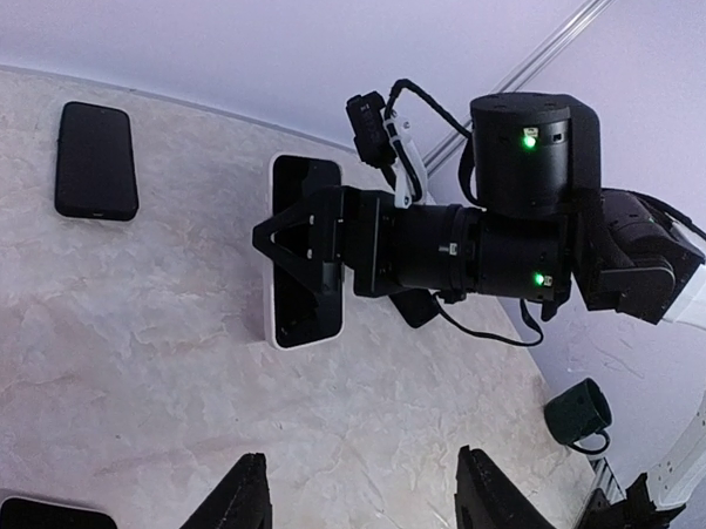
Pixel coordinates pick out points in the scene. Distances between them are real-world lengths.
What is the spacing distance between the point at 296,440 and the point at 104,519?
0.161 metres

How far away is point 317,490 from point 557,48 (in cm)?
88.6

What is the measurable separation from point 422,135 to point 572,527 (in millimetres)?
769

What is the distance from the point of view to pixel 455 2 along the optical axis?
0.559 metres

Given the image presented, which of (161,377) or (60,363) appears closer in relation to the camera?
(60,363)

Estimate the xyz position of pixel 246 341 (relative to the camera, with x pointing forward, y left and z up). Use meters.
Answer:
(0.330, 0.087, -0.064)

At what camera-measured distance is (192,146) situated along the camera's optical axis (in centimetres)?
43.8

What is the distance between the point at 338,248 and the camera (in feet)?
0.816

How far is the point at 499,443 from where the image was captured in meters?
0.463

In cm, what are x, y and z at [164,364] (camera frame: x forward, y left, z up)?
(26.9, 13.4, -7.1)

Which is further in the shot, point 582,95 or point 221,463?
point 582,95

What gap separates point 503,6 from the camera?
59.9 centimetres

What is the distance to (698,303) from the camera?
0.207 m

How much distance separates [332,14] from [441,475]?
580mm

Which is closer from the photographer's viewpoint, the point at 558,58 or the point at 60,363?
the point at 60,363

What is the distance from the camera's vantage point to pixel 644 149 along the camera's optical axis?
0.617 m

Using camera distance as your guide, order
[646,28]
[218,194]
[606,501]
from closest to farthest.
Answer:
1. [218,194]
2. [606,501]
3. [646,28]

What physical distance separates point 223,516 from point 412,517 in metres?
0.316

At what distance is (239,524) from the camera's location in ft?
0.229

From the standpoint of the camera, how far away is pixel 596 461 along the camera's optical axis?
618mm

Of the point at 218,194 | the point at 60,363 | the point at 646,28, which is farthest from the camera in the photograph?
the point at 646,28

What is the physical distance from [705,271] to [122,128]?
0.504 m

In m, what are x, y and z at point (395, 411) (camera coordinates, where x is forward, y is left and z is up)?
(0.392, -0.042, -0.145)
